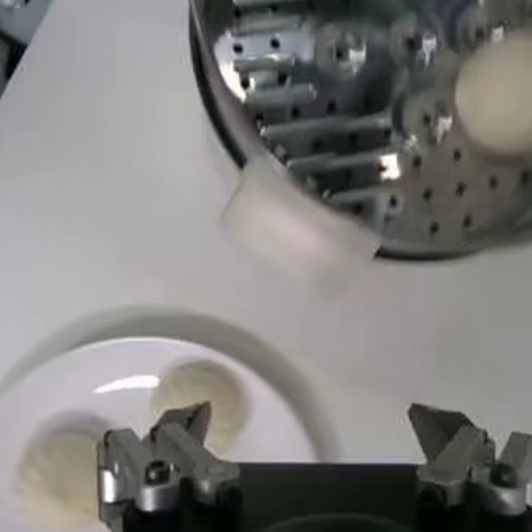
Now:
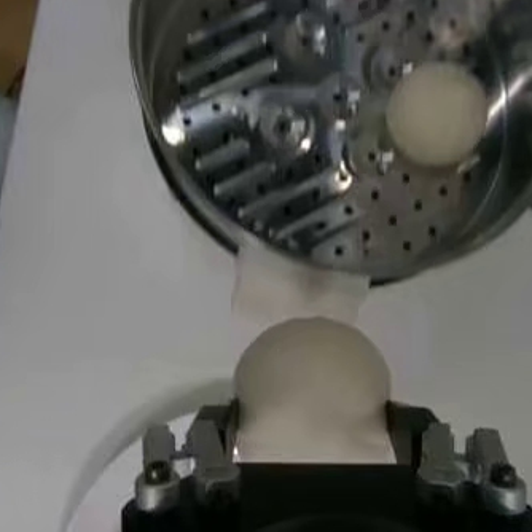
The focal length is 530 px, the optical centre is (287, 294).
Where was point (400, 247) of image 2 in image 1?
[427, 226]
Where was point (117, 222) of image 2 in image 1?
[139, 115]
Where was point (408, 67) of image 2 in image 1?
[498, 31]
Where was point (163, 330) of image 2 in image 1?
[151, 243]
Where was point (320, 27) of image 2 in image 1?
out of view
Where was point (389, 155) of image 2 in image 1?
[447, 122]
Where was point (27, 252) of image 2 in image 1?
[37, 116]
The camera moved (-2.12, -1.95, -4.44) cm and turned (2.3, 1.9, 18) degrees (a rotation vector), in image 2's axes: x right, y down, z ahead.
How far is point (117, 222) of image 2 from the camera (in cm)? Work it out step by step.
In image 1: (139, 115)
Lens distortion: small
Without the rotation = (139, 115) rotated by (-2.3, -1.9, -18) degrees = (77, 193)
Disparity in x = 77 − 117 = -40 px
Pixels from centre = 77 − 287 = -210 px
Depth = (focal length × move right − pixels from centre × move ahead) ÷ disparity = (530 × (-2.12) − (-210) × (-4.44)) ÷ (-40) = (-1123.6 − 932.4) ÷ (-40) = -2056 ÷ (-40) = 51.4 cm
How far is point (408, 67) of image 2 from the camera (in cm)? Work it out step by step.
In image 1: (498, 31)
Lens distortion: small
Without the rotation = (498, 31) rotated by (-2.3, -1.9, -18) degrees = (389, 11)
Disparity in y = 11 − 67 = -56 px
Pixels from centre = 11 − 294 = -283 px
Depth = (focal length × move down − pixels from centre × move ahead) ÷ disparity = (530 × (-1.95) − (-283) × (-4.44)) ÷ (-56) = (-1033.5 − 1256.52) ÷ (-56) = -2290.02 ÷ (-56) = 40.9 cm
